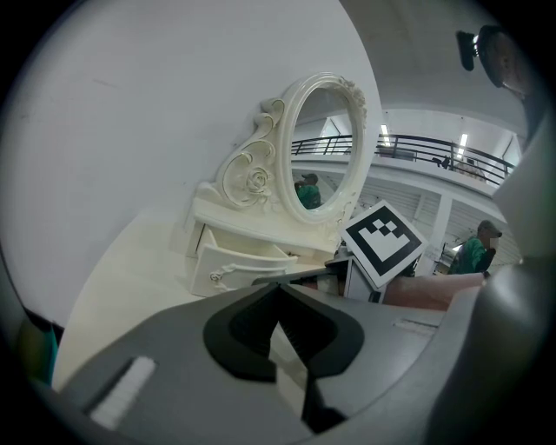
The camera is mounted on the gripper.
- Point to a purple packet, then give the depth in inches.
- No purple packet in view, so I can't say.
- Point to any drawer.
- [238, 264]
